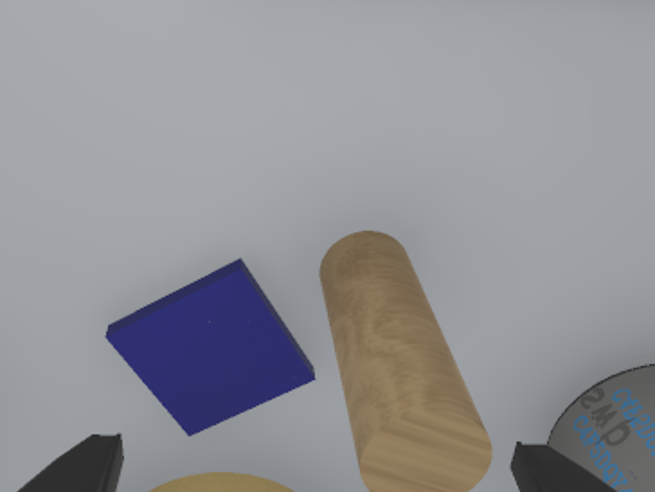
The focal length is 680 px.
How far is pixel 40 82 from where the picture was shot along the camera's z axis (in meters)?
0.17

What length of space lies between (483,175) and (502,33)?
38 millimetres

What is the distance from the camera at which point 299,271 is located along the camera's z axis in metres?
0.20

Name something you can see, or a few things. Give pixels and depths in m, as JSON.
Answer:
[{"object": "cylinder", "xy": [400, 377], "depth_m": 0.143}, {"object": "tile", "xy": [213, 348], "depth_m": 0.205}]

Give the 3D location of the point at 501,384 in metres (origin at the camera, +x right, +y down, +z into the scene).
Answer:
(0.058, 0.047, 0.234)

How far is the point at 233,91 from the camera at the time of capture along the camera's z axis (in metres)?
0.17

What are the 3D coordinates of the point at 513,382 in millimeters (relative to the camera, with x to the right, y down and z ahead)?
(62, 46, 234)

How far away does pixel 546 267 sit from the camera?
21.3 centimetres

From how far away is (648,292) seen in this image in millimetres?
222

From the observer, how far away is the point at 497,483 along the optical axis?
25.7cm

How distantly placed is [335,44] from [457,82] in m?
0.03

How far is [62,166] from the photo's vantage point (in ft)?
0.59

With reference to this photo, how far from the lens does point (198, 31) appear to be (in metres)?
0.17
